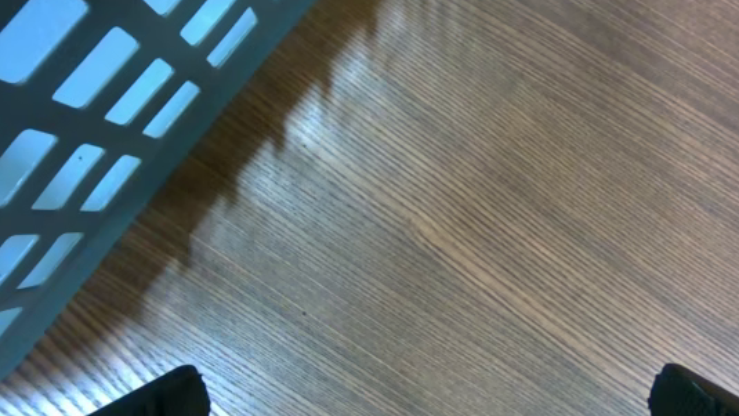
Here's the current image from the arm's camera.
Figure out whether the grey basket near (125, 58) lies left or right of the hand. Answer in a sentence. The lateral correction needed for the grey basket near (125, 58) is to the left.
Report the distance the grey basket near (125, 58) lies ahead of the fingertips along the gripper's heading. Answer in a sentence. The approach depth from the fingertips to the grey basket near (125, 58) is about 3 inches.
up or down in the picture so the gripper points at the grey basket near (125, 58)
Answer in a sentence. To point right at the grey basket near (125, 58), the image-frame shift for the gripper is up.
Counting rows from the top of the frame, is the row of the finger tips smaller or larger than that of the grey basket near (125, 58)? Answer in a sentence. The row number is larger for the finger tips.
